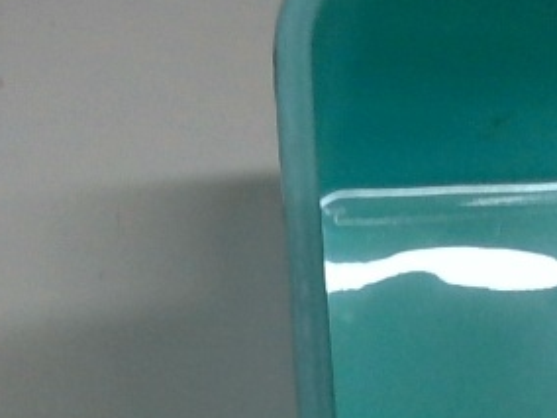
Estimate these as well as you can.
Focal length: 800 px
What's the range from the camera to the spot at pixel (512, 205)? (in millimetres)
186 mm
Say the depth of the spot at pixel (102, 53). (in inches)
7.6 in
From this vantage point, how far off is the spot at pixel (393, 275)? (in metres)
0.181 m
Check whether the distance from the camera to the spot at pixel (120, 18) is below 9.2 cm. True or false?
false
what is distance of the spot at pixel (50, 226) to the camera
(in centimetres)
18.3 cm
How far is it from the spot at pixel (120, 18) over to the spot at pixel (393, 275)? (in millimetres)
85 mm
